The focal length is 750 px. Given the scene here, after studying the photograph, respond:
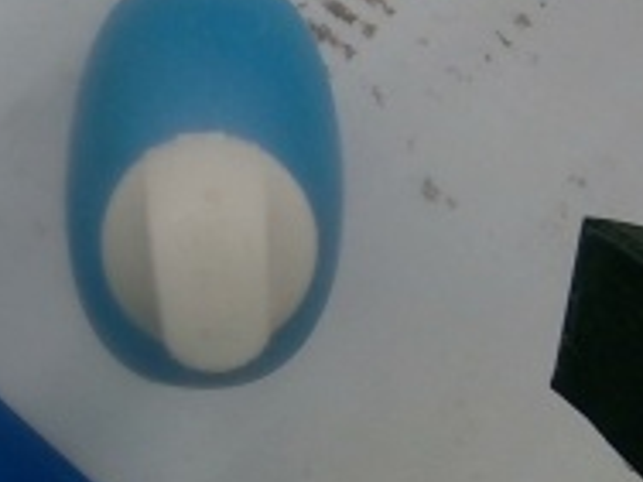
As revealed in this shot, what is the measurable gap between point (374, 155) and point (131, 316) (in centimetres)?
21.0

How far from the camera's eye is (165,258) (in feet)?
0.337

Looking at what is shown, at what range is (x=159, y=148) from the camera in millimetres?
111

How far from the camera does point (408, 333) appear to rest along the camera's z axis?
323mm

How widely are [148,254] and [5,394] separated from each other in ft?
0.748

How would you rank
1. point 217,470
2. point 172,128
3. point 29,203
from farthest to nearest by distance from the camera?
point 217,470, point 29,203, point 172,128

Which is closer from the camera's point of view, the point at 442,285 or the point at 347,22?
the point at 347,22

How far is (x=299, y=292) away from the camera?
11.4 cm

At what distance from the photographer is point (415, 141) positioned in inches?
12.16

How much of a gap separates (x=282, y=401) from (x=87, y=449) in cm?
8.5

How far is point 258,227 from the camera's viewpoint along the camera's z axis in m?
0.104

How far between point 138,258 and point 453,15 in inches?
9.09

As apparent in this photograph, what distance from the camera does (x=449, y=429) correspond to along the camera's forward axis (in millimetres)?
334

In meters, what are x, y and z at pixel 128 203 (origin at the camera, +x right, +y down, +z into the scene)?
(-0.029, -0.006, 0.107)

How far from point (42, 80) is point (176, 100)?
183 millimetres

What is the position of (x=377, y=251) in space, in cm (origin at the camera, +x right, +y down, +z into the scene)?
(2.1, 0.4, 31.4)

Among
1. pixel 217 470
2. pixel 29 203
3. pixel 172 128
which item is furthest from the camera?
pixel 217 470

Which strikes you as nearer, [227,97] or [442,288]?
[227,97]

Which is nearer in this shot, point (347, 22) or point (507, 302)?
point (347, 22)

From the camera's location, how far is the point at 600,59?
1.040 ft

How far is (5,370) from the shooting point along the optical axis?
0.293 meters

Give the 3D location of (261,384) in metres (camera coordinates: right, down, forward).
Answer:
(-0.026, 0.060, 0.315)

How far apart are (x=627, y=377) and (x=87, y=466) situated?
0.862ft
